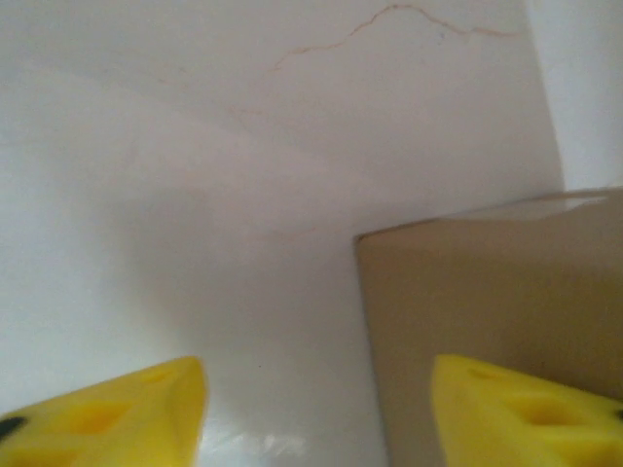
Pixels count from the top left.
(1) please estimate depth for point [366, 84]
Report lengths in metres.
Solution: 0.162 m
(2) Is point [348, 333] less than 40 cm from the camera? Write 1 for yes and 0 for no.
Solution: 1
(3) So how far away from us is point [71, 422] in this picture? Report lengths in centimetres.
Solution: 6.7 cm
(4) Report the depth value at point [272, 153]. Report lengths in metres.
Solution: 0.149 m
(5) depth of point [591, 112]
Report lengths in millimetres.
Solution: 210 mm
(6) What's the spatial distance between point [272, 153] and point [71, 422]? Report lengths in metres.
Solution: 0.108 m
